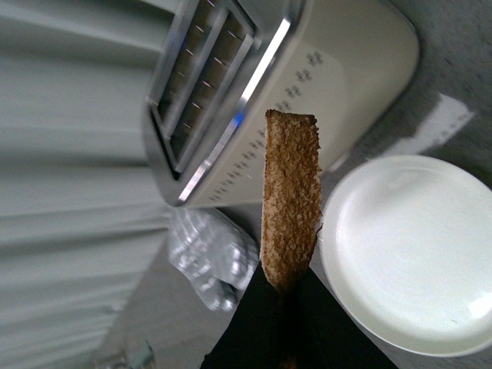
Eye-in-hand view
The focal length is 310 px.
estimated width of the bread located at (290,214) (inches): 0.6
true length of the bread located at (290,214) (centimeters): 4.8
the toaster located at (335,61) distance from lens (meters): 0.216
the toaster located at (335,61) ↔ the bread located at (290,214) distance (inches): 6.8
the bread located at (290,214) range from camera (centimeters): 8.2
